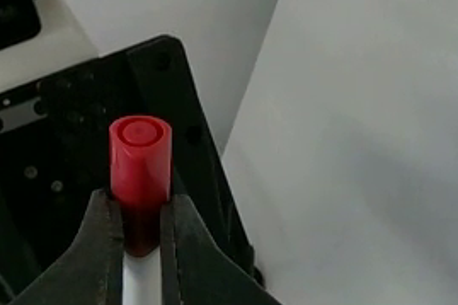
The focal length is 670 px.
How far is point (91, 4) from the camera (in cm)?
89.8
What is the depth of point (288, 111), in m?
0.744
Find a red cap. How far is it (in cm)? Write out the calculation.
Pixel: (140, 140)
Opposite edges: (111, 186), (169, 186)
Span in the image = 169 - 111 = 58 px
Physical span ≈ 1.2 cm
Depth = focal length × physical span / span in the image = 670 × 1.2 / 58 = 13.9 cm
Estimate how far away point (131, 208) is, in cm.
13.5
